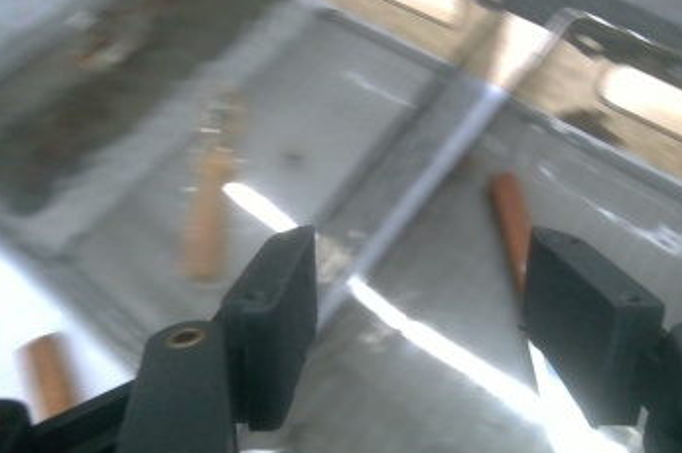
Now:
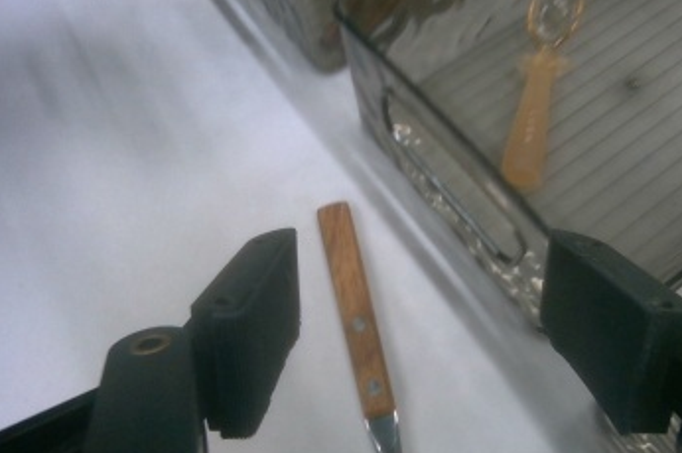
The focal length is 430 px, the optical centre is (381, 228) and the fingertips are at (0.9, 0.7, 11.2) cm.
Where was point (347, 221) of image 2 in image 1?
[50, 351]
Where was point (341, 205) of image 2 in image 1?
[45, 338]
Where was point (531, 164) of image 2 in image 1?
[204, 258]
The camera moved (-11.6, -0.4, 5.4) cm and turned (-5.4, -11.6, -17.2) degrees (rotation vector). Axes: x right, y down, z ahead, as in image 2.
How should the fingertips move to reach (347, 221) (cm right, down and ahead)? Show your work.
In image 1: (50, 351)
Lens distortion: small
Corrected for the turn = (50, 351) rotated by (5.4, 11.6, 17.2) degrees = (161, 219)
Disparity in x = 161 - 347 = -186 px
Pixels from centre = 161 - 381 = -220 px
Depth = (focal length * move right - pixels from centre * move ahead) / disparity = (430 * (-11.6) - (-220) * 5.4) / (-186) = (-4988 - (-1188)) / (-186) = -3800 / (-186) = 20.4 cm
Right of the camera = (x - centre x) * depth / focal length = (347 - 381) * 20.4 / 430 = -1.6 cm
Down from the camera = (y - centre y) * depth / focal length = (221 - 228) * 20.4 / 430 = -0.3 cm
Offset = (right, down, depth) - fingertips = (-1.6, -0.3, 20.4) - (0.9, 0.7, 11.2) = (-2.5, -1.0, 9.2) cm
Would closing now pinch that exact spot? no
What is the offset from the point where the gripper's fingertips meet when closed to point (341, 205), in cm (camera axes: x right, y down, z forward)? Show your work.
In image 1: (45, 338)
Lens distortion: small
Corrected for the turn = (45, 338) rotated by (5.4, 11.6, 17.2) degrees = (160, 207)
Disparity in x = 160 - 341 = -181 px
Pixels from centre = 160 - 381 = -221 px
Depth = (focal length * move right - pixels from centre * move ahead) / disparity = (430 * (-11.6) - (-221) * 5.4) / (-181) = (-4988 - (-1193.4)) / (-181) = -3794.6 / (-181) = 21.0 cm
Right of the camera = (x - centre x) * depth / focal length = (341 - 381) * 21.0 / 430 = -2.0 cm
Down from the camera = (y - centre y) * depth / focal length = (205 - 228) * 21.0 / 430 = -1.1 cm
Offset = (right, down, depth) - fingertips = (-2.0, -1.1, 21.0) - (0.9, 0.7, 11.2) = (-2.9, -1.8, 9.8) cm
Would closing now pinch that exact spot? no
